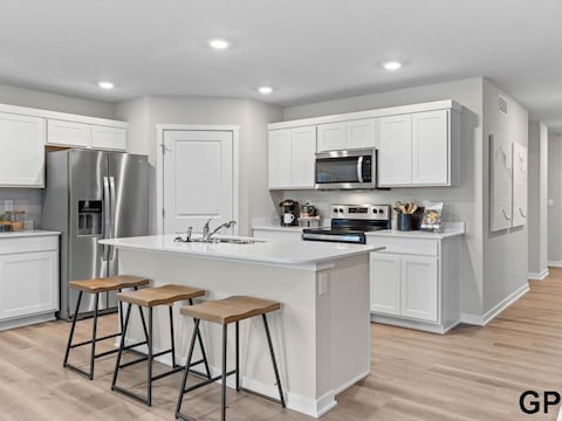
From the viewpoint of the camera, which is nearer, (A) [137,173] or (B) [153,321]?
(B) [153,321]

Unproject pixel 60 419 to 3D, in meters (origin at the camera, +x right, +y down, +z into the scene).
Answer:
(-1.21, 1.15, 2.66)

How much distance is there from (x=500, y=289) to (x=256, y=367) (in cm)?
334

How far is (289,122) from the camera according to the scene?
5644mm

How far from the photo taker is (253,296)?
3.05 metres

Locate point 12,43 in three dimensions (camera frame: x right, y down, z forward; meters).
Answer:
(-2.03, -1.26, 3.66)

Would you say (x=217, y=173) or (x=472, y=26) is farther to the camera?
(x=217, y=173)

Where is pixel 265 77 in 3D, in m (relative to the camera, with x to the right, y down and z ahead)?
(-0.15, -1.29, 4.70)

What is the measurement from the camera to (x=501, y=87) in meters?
5.04

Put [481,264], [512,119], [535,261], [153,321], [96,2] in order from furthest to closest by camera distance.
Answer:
[535,261]
[512,119]
[481,264]
[153,321]
[96,2]

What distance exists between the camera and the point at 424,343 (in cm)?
407

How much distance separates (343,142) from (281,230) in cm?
119

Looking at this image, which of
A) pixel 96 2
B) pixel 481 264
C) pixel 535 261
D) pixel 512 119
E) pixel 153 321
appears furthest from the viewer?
pixel 535 261

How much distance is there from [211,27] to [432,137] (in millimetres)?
2327

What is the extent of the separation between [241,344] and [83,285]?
1162mm

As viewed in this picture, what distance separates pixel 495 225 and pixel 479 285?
2.22ft

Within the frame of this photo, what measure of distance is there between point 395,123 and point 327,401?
115 inches

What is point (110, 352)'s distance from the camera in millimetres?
3587

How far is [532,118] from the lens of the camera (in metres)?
6.94

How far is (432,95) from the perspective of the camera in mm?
4859

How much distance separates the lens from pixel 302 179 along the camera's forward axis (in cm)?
557

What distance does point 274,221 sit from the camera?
6024mm

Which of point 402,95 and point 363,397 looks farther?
point 402,95
